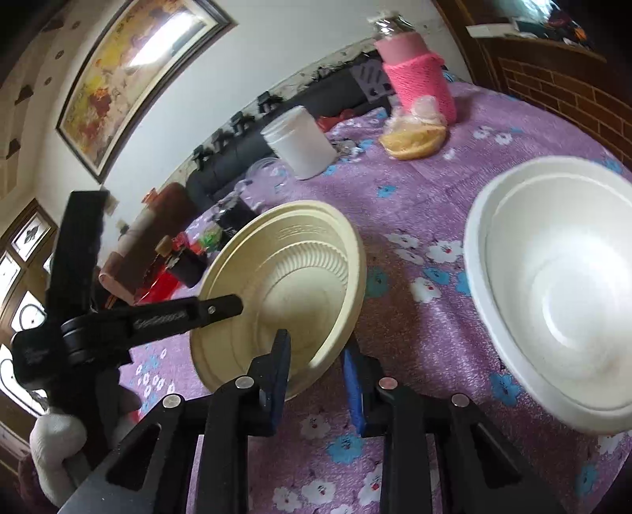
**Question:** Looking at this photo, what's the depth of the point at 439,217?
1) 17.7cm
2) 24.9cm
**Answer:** 1) 17.7cm

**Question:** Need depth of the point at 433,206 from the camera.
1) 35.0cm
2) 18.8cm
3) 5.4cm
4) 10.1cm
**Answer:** 2) 18.8cm

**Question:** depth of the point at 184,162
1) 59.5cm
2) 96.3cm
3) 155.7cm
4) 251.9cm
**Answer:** 3) 155.7cm

